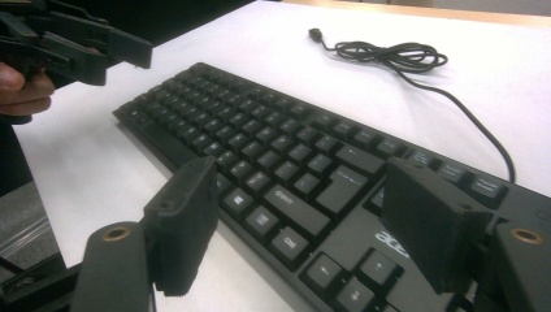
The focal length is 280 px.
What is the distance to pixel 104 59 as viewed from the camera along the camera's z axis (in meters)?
0.196

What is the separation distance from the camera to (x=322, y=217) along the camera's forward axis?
0.166m

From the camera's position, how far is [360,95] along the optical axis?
0.943 ft

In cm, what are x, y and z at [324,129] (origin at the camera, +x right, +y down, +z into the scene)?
(3.9, -2.1, 22.7)

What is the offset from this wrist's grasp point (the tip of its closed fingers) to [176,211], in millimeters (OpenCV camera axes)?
(-33, 7, -44)

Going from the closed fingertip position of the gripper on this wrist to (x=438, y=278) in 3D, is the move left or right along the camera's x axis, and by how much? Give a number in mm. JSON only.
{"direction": "right", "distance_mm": 30}

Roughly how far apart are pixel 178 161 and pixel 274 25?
35.1 cm

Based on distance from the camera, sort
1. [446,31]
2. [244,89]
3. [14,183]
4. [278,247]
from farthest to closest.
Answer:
[14,183] → [446,31] → [244,89] → [278,247]

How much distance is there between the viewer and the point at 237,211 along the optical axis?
182mm

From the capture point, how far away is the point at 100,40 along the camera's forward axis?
0.254 m

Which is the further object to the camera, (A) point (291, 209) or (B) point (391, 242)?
(A) point (291, 209)

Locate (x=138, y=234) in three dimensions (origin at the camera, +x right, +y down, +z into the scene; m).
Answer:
(-0.031, 0.018, 0.065)

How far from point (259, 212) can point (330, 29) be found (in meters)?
0.353

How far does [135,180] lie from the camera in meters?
0.252

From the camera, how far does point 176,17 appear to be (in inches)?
22.59

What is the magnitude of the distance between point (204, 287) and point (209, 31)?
47.3 centimetres

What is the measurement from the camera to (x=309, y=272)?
0.146 metres

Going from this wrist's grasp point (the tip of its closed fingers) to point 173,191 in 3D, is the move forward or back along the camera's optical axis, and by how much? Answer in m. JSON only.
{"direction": "back", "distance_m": 0.035}

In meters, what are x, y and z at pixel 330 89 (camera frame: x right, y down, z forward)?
(0.060, -0.072, 0.305)

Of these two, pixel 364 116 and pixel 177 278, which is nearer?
pixel 177 278

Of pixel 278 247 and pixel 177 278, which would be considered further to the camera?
pixel 278 247

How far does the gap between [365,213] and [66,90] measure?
473mm

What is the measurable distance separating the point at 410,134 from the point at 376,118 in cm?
3.4

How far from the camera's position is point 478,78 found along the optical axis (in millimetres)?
269

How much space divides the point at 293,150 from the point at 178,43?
0.398 m

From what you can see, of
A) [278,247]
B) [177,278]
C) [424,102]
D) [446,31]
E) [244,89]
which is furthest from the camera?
[446,31]

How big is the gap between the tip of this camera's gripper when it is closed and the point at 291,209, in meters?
0.068
